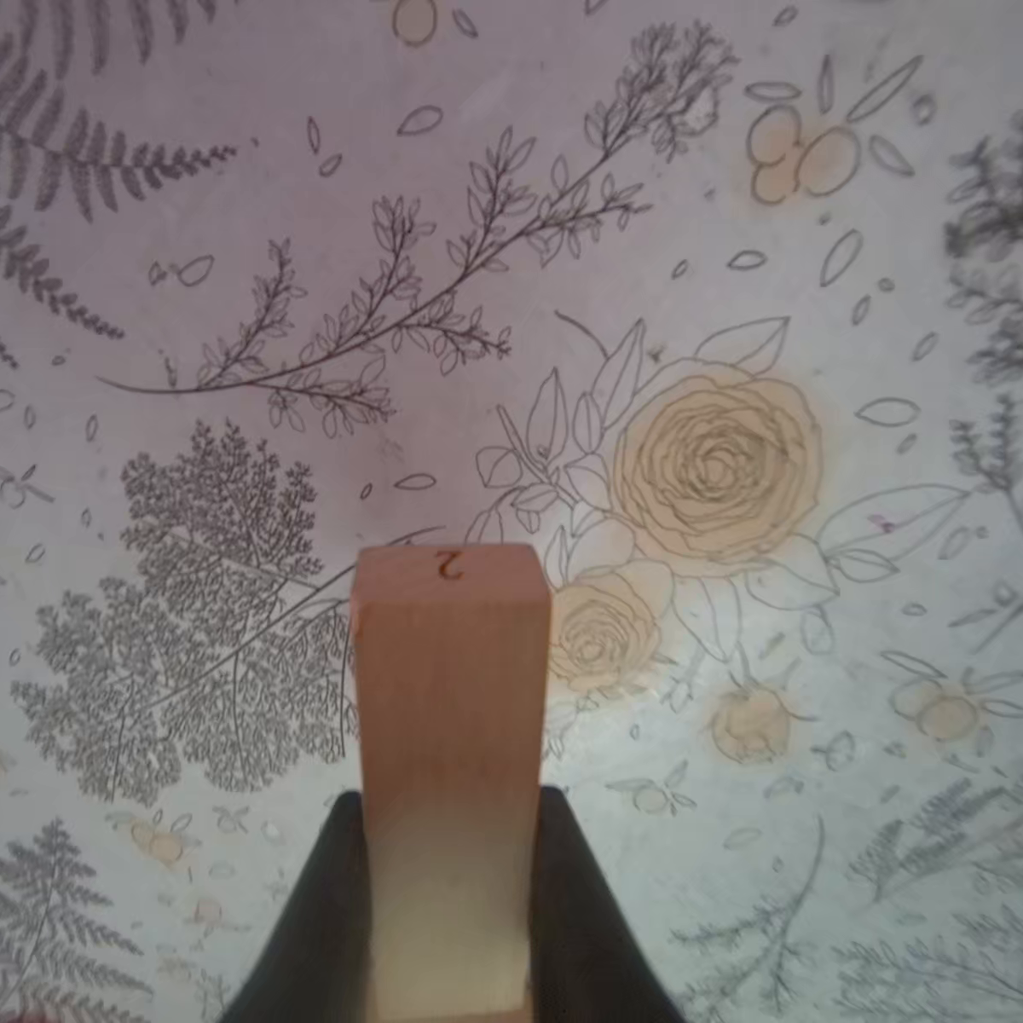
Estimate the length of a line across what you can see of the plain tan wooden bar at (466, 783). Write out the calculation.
Real span: about 2.3 cm
Edge pixels: (362, 783), (538, 783)
Span in pixels = 538 - 362 = 176 px
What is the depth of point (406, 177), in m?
0.105
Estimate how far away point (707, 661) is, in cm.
12.7
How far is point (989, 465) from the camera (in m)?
0.105
